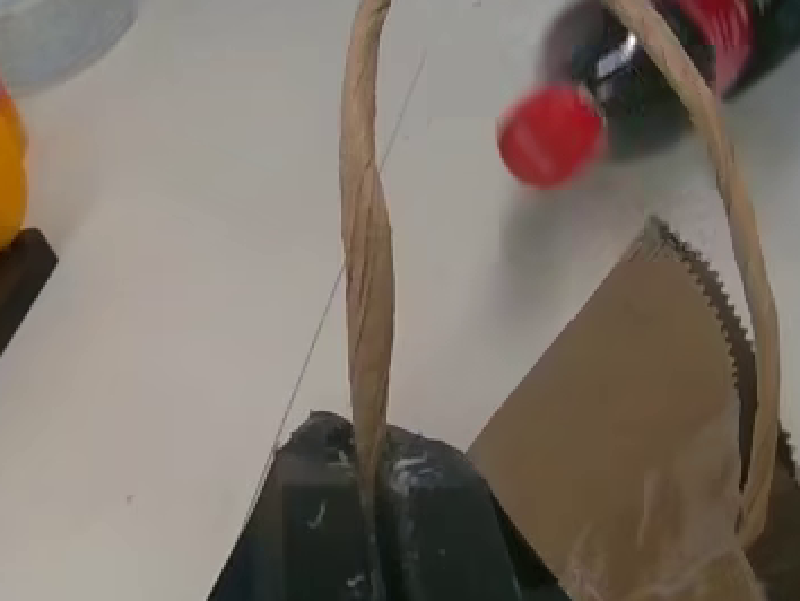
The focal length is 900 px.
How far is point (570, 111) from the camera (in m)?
0.301
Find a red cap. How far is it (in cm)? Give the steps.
Pixel: (550, 132)
Endpoints: (507, 164), (593, 106)
Span in the image = √((593 - 507)² + (164 - 106)²) = 104 px
Physical span ≈ 3.4 cm
Depth = focal length × physical span / span in the image = 900 × 3.4 / 104 = 29.4 cm
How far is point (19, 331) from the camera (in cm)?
45.8
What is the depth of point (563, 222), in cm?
36.6
